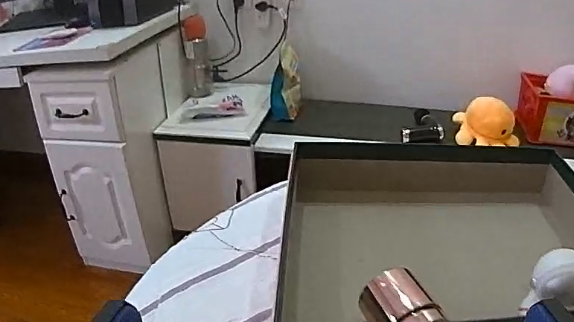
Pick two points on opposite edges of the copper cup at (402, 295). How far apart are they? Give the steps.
Physical size ≈ 4.7 cm
Endpoints: (359, 297), (428, 295)
Apparent size = sqrt((428 - 359)^2 + (297 - 295)^2) = 69 px
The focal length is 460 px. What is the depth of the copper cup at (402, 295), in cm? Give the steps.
Depth = focal length * physical size / apparent size = 460 * 4.7 / 69 = 31.3 cm
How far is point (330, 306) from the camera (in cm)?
33.6
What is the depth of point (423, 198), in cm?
46.6
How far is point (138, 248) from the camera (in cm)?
129.1
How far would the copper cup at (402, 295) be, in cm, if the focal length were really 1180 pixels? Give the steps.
Depth = focal length * physical size / apparent size = 1180 * 4.7 / 69 = 80.4 cm
